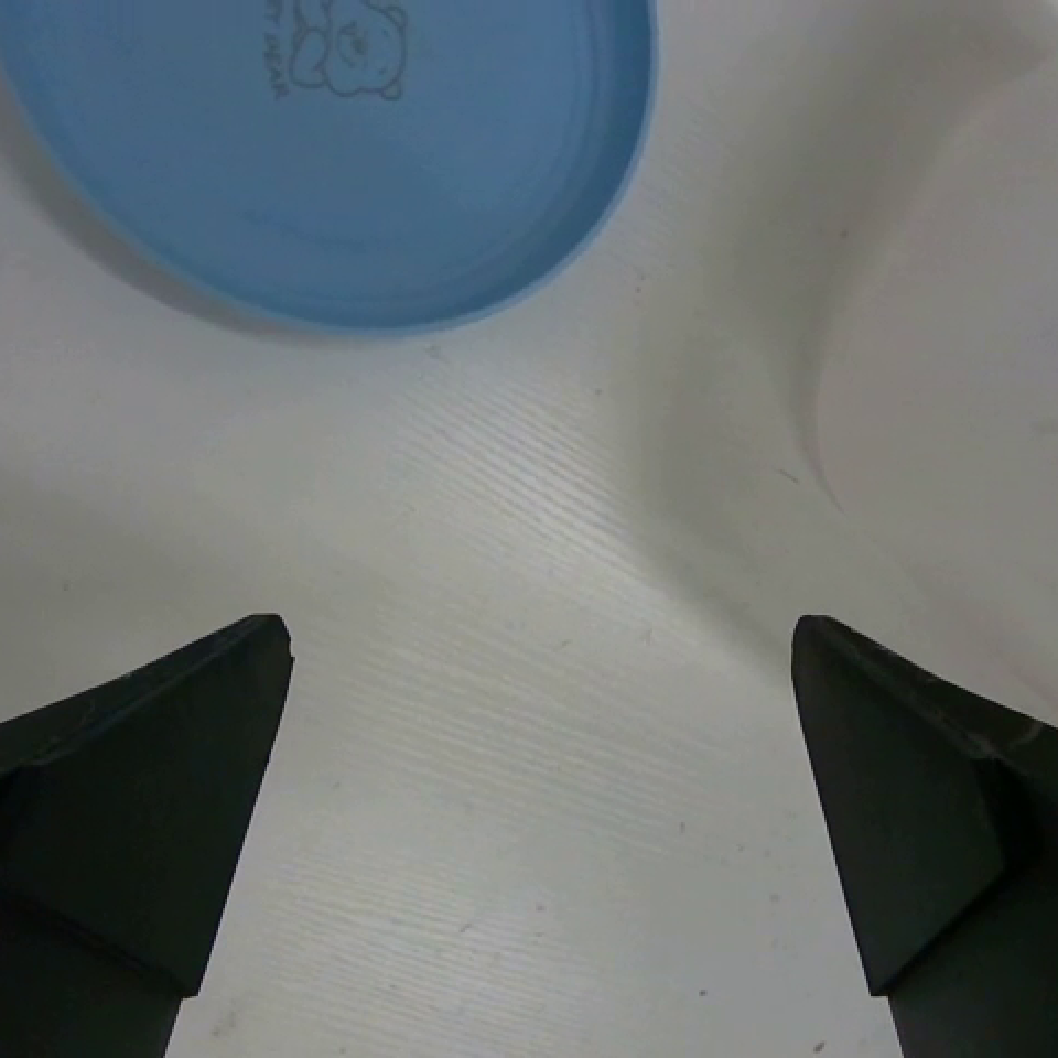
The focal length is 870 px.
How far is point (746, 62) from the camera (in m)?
0.326
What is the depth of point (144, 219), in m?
0.248
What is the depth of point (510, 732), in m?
0.314
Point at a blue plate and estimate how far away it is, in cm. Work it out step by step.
Position in the image: (316, 135)
Edge pixels: (58, 166), (631, 166)
Size in pixels = 631 - 58 = 573 px
Actual size ≈ 17.1 cm
Depth = focal length · actual size / size in pixels = 870 · 17.1 / 573 = 26.0 cm
